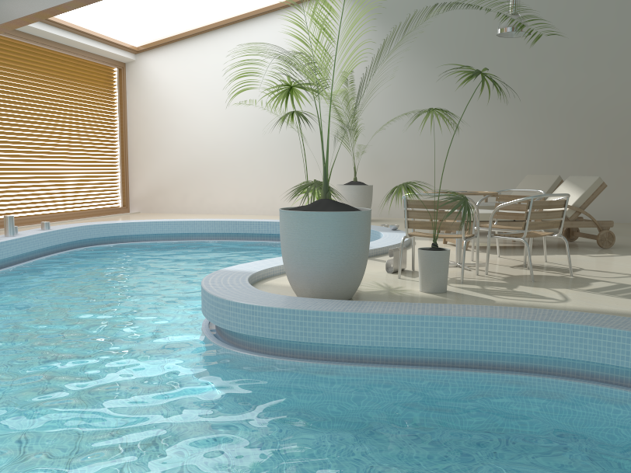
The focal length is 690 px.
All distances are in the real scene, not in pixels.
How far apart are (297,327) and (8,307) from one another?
303 cm

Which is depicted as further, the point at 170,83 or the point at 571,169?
the point at 170,83

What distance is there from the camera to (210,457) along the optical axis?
2853mm

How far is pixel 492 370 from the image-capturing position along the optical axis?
13.2ft

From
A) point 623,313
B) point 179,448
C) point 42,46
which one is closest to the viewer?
point 179,448

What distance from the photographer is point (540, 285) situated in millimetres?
5532

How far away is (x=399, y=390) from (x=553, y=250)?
4890 millimetres

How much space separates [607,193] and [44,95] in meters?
9.98

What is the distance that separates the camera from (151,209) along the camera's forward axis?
1423 cm

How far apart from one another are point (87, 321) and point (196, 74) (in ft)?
30.2

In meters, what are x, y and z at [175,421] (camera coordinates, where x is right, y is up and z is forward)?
(-0.66, -0.87, 3.26)

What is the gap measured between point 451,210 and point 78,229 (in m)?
6.87

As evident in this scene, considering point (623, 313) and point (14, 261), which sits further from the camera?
point (14, 261)

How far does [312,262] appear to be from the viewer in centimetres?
467

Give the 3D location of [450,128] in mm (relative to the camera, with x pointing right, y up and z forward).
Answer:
(2502, 2003, 12736)

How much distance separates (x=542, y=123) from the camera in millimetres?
12363

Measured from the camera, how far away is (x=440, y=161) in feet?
42.1

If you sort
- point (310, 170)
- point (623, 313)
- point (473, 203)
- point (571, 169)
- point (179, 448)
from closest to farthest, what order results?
point (179, 448) < point (623, 313) < point (473, 203) < point (571, 169) < point (310, 170)

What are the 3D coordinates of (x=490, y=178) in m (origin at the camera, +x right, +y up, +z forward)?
(3.24, 1.08, 12.66)

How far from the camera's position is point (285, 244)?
4796 mm

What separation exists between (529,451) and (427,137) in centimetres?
1041

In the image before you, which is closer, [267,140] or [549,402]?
[549,402]

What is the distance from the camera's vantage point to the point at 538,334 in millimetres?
3892
